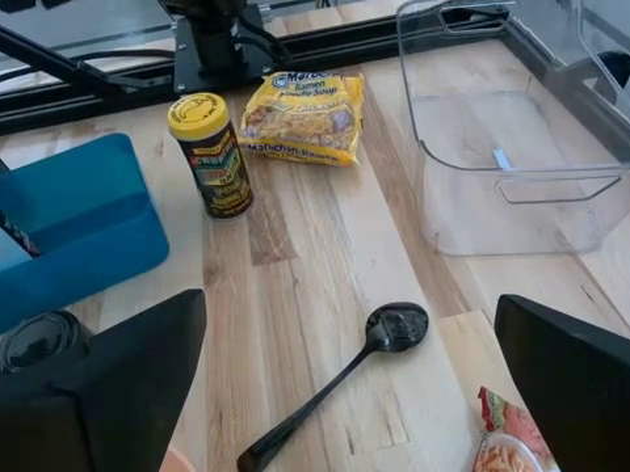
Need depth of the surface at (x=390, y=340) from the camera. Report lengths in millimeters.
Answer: Its depth is about 306 millimeters.
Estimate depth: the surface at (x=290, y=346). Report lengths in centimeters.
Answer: Depth: 32.1 centimeters.
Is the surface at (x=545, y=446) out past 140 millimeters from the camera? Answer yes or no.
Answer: Yes.
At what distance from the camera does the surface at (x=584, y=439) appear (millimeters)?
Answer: I'd say 78 millimeters.
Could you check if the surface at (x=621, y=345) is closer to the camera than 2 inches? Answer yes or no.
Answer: No.
